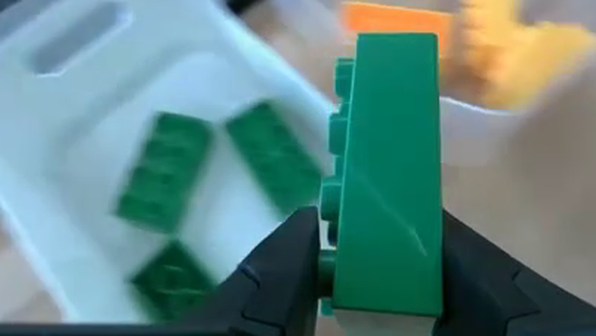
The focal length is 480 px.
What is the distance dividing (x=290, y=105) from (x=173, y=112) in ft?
0.26

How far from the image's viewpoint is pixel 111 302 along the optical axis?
253 millimetres

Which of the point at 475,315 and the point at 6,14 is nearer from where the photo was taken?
the point at 475,315

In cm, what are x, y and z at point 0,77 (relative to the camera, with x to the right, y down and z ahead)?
(-15.0, -4.6, 24.7)

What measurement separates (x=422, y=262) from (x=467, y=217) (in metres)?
0.19

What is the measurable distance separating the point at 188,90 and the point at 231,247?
0.11 m

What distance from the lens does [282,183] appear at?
254 millimetres

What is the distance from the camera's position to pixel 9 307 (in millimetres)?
275

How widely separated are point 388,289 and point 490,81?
0.24 metres

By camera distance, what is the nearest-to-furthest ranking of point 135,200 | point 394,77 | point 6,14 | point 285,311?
point 285,311
point 394,77
point 135,200
point 6,14

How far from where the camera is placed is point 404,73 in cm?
11.0

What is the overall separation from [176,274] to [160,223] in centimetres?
3.1

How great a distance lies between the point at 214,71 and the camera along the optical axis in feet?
1.02

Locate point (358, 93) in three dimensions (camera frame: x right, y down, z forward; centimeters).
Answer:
(1.4, -1.7, 10.8)

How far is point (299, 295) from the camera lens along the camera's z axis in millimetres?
72

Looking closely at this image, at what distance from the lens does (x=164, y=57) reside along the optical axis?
0.31 meters

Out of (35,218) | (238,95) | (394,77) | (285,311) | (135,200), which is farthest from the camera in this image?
(238,95)

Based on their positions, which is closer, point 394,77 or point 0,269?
point 394,77

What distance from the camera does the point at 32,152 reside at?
0.28m

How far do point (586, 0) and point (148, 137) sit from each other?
11.46 inches

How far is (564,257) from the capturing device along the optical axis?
0.795 ft

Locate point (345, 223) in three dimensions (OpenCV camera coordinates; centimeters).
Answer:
(0.9, 1.0, 8.9)

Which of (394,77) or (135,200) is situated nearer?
(394,77)
